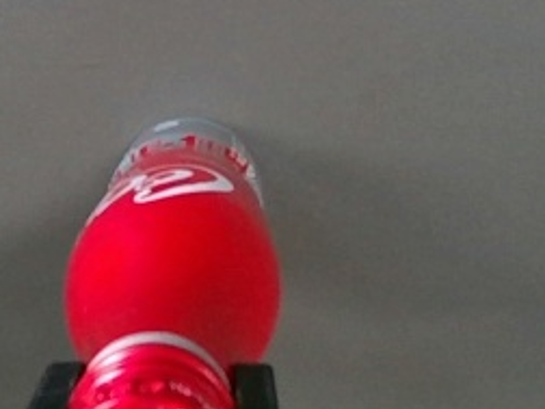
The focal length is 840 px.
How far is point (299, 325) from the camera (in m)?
0.315
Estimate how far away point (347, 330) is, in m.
0.315
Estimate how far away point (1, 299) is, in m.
0.314
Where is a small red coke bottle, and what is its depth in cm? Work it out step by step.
Position in the image: (174, 286)
Endpoints: (71, 332), (270, 338)
Span in pixels = √((270 - 71)² + (338 - 332)²) = 199 px
Actual span ≈ 4.1 cm
Depth = focal length · actual span / span in pixels = 840 · 4.1 / 199 = 17.3 cm
